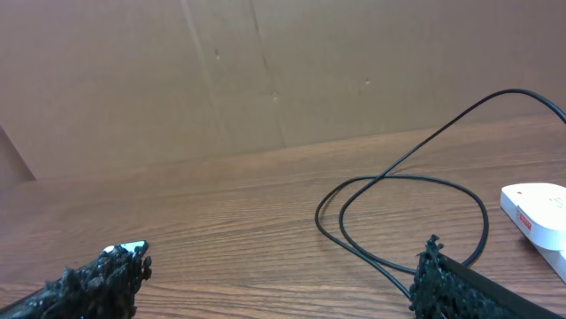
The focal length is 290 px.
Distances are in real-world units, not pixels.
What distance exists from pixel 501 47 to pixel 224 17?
0.506m

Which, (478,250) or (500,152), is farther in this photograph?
(500,152)

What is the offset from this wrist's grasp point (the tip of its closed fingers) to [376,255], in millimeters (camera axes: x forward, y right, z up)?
(227, 108, -75)

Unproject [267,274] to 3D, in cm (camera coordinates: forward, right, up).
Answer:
(33.5, -1.5, -13.5)

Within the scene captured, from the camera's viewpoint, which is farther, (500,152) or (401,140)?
(401,140)

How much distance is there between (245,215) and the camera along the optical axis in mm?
454

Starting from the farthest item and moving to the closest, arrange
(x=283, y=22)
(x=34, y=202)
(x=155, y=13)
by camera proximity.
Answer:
(x=34, y=202) > (x=155, y=13) > (x=283, y=22)

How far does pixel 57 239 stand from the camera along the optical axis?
522mm

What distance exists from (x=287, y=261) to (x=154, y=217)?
291mm

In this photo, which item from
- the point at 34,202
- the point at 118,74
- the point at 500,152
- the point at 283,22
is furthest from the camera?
the point at 34,202

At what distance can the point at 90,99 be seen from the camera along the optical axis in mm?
713

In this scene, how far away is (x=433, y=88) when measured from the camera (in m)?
0.542

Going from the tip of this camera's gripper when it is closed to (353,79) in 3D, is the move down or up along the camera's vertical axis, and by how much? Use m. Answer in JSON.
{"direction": "up", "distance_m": 0.190}

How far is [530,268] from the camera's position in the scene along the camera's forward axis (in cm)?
26.7

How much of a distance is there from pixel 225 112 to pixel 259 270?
0.404 m

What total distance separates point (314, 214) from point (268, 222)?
6.9 centimetres

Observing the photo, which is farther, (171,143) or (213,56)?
(171,143)

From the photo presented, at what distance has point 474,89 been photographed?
528 mm

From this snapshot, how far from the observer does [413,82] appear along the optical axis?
54.5 cm

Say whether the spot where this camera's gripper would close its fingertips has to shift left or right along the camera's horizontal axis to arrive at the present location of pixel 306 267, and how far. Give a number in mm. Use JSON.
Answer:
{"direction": "right", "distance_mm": 30}

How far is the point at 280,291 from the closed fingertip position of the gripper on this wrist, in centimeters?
24.1

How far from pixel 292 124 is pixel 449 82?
1.032 ft

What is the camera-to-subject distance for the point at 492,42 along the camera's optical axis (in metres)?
0.489

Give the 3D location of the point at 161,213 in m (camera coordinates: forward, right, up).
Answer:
(0.519, -0.216, -0.101)

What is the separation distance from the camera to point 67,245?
19.60 inches

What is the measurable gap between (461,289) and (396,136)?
0.539 metres

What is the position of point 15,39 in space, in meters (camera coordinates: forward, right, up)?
(0.682, -0.634, 0.284)
